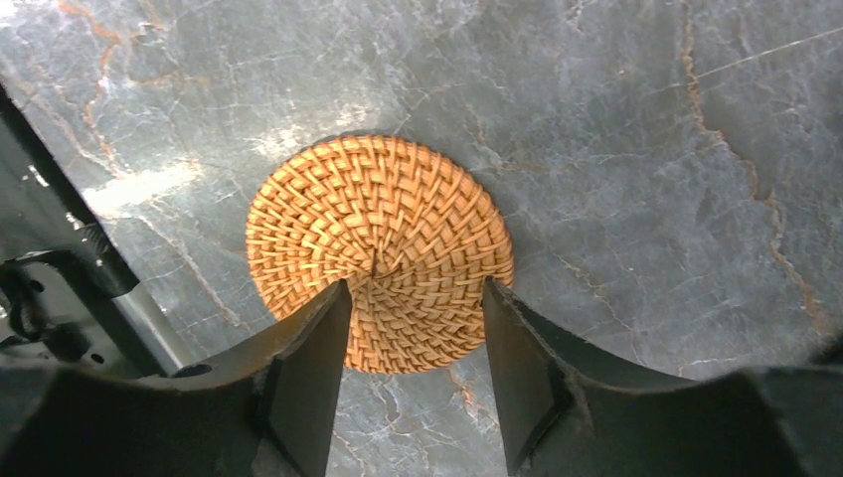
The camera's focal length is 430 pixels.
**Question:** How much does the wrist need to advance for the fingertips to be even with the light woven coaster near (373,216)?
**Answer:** About 0.016 m, forward only.

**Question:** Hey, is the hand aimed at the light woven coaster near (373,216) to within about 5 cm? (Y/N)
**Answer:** Y.

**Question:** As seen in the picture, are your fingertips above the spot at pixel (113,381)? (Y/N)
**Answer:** Y.

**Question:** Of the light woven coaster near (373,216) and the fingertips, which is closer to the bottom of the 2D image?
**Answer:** The fingertips are nearer the bottom of the 2D image than the light woven coaster near (373,216).

